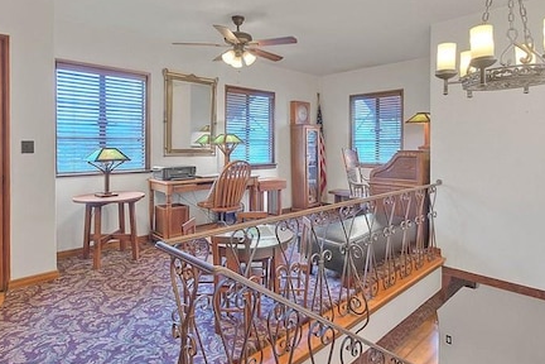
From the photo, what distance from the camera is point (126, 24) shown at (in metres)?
4.13

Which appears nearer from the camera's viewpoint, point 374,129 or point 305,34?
point 305,34

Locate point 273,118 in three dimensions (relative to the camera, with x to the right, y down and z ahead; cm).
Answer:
(2, -114, 636)

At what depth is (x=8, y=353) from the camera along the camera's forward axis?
2.26 m

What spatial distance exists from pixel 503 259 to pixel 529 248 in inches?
10.3

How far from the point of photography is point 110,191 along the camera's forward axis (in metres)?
4.40

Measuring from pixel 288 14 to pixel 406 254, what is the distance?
277cm

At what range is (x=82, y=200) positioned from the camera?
12.2ft

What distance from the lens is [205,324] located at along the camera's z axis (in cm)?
264

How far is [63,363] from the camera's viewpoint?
2.16 metres

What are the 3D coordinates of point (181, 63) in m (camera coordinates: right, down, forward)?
(-1.27, -1.65, 4.99)

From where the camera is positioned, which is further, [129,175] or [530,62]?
[129,175]

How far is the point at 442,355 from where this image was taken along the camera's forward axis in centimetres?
496

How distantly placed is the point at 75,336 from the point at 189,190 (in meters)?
2.34

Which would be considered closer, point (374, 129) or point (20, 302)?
point (20, 302)

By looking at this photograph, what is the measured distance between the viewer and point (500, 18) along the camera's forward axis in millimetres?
3420

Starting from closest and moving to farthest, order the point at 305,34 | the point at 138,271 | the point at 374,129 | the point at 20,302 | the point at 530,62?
the point at 530,62
the point at 20,302
the point at 138,271
the point at 305,34
the point at 374,129

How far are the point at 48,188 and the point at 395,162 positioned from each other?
368 cm

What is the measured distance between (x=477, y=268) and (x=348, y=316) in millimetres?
1788

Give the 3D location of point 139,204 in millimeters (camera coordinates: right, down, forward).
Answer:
(-1697, 269, 4725)

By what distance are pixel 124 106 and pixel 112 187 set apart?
1.02 metres

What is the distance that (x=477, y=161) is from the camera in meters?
3.67

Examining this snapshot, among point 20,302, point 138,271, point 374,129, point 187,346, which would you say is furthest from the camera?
point 374,129
